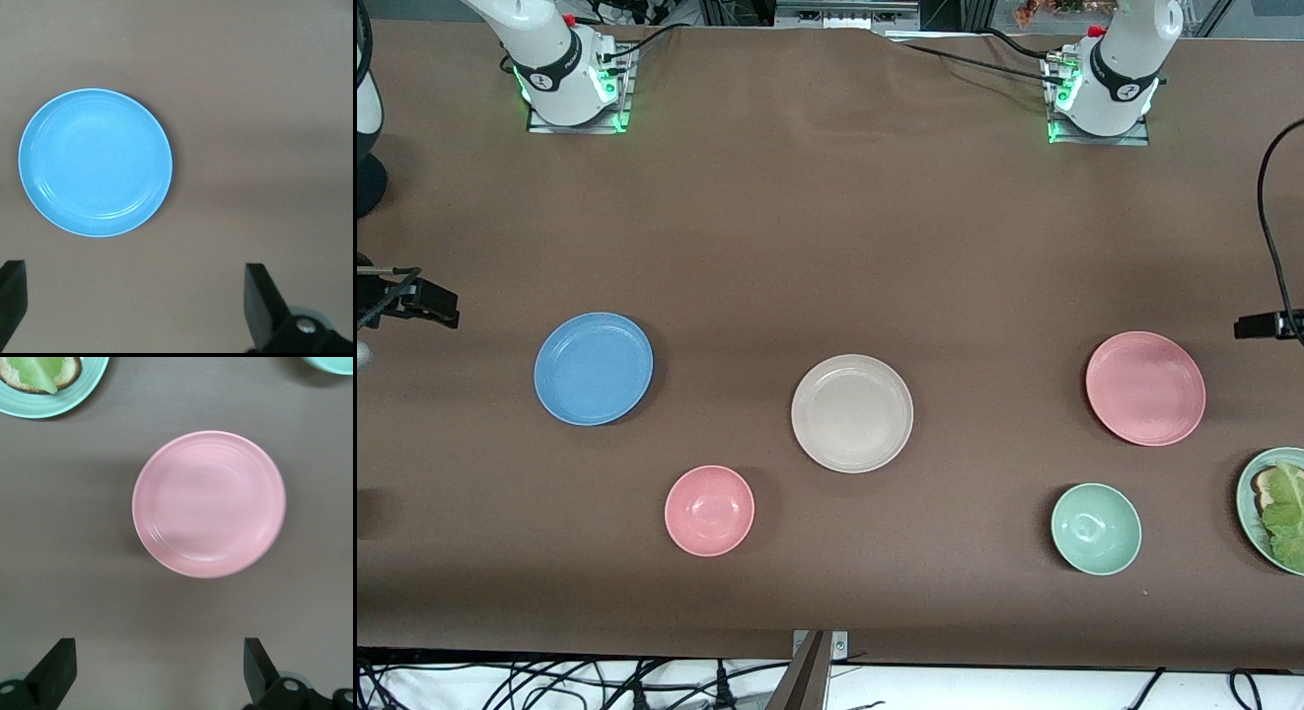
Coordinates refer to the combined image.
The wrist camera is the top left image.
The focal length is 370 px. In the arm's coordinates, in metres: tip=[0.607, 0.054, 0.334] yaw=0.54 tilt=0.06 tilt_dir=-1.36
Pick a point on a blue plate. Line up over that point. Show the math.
Blue plate: at (95, 162)
Going straight down, the gripper lands at: (157, 140)
Error right in the picture: about -0.084 m
Error up in the picture: about -0.031 m
Picture right, in the arm's axes = (cos(yaw), sin(yaw)) = (cos(0.54), sin(0.54)) = (0.858, 0.514)
Picture up, in the arm's axes = (-sin(yaw), cos(yaw)) = (-0.514, 0.858)
Move = error right * picture right + error up * picture up = -0.084 * (0.858, 0.514) + (-0.031) * (-0.514, 0.858) = (-0.056, -0.070) m
Goal = tip + move = (0.607, 0.054) + (-0.056, -0.070) = (0.551, -0.016) m
Distance to move = sqrt((-0.056)^2 + (-0.070)^2) = 0.090 m
Lined up to begin with (within 0.02 m)? 0.090 >= 0.02, so no
